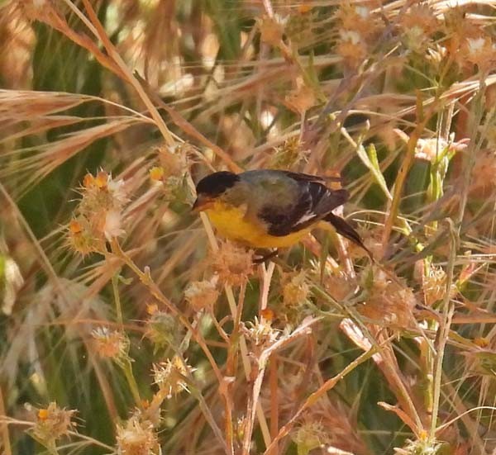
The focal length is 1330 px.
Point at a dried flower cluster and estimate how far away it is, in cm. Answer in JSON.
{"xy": [97, 213], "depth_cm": 64.2}
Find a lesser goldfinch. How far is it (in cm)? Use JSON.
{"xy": [270, 207], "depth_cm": 79.7}
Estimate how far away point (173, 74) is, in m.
0.985
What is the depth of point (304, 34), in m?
0.725
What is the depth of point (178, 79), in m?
0.978
